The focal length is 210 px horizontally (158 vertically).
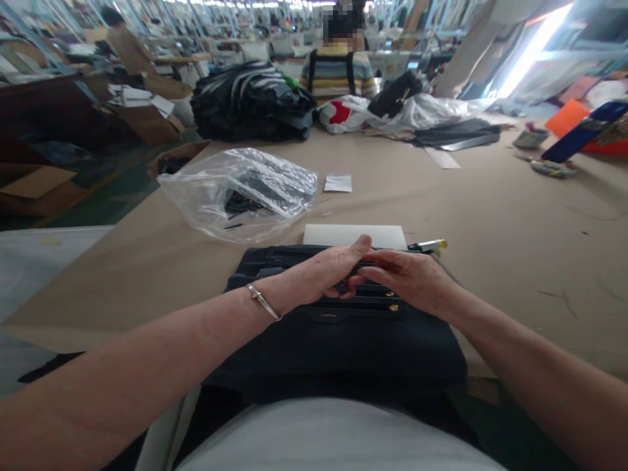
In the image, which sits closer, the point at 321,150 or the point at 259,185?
the point at 259,185

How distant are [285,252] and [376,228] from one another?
19.3 cm

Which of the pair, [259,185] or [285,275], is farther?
[259,185]

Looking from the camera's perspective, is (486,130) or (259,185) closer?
(259,185)

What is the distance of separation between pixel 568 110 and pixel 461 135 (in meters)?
0.42

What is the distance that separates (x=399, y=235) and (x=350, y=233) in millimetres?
97

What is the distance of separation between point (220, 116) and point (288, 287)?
85.3 cm

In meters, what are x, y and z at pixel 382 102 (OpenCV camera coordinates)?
(0.254, -0.645, 0.748)

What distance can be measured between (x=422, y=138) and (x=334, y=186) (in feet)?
1.60

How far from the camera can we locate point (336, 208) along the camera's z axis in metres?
0.50

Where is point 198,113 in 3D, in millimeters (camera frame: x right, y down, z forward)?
(-392, -555, 742)

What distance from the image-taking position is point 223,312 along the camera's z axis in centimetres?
17.8

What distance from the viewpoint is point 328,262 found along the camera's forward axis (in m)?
0.21

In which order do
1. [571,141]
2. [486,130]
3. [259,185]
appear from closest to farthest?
[259,185] → [571,141] → [486,130]

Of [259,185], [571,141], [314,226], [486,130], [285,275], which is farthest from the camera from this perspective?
[486,130]

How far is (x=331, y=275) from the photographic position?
0.684 feet

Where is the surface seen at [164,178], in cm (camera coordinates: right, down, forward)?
(-25.6, -13.0, 37.4)

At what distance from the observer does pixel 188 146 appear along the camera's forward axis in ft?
3.83

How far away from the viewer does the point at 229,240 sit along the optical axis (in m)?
0.43

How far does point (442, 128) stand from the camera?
77.1 centimetres

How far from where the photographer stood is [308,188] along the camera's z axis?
1.621ft

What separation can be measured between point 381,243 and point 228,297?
11.59 inches

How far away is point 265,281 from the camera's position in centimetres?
20.4
